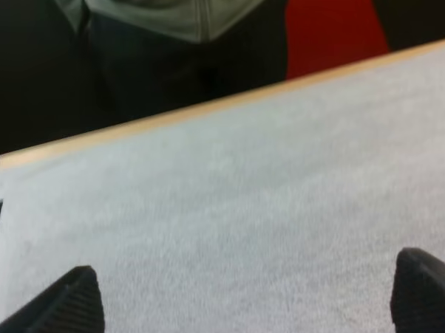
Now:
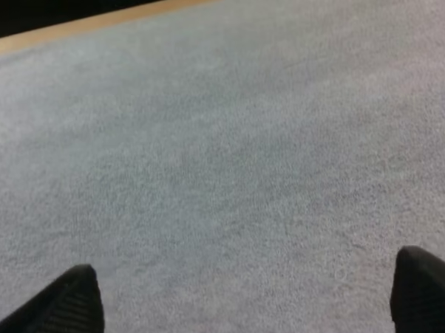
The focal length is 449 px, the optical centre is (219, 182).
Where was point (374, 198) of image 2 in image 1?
[363, 277]
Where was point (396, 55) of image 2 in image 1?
[379, 152]
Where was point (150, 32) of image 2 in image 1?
[169, 138]
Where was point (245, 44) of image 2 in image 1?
[250, 146]
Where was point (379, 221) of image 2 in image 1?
[368, 297]
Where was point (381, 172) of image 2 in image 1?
[369, 254]
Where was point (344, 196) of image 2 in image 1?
[337, 276]
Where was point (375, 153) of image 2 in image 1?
[363, 237]
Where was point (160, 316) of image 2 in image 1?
out of view
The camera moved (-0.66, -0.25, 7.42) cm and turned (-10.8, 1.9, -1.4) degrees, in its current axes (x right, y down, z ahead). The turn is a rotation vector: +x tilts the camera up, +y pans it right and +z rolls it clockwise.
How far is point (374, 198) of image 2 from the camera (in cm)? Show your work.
In image 1: (363, 277)
Lens distortion: small
Without the rotation = (363, 277) rotated by (10.8, -1.9, 1.4) degrees = (342, 194)
Parallax in x = 342 - 374 = -32 px
Pixels from centre = 342 - 219 = 123 px
Depth = (focal length · move right - pixels from centre · move ahead) / parallax = (449 · (-0.66) - 123 · 7.42) / (-32) = (-296.34 - 912.66) / (-32) = -1209 / (-32) = 37.8 cm
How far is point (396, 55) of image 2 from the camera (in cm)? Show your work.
In image 1: (379, 152)
Lens distortion: small
Without the rotation = (379, 152) rotated by (10.8, -1.9, 1.4) degrees = (369, 70)
Parallax in x = 369 - 396 = -27 px
Pixels from centre = 369 - 219 = 150 px
Depth = (focal length · move right - pixels from centre · move ahead) / parallax = (449 · (-0.66) - 150 · 7.42) / (-27) = (-296.34 - 1113) / (-27) = -1409.34 / (-27) = 52.2 cm
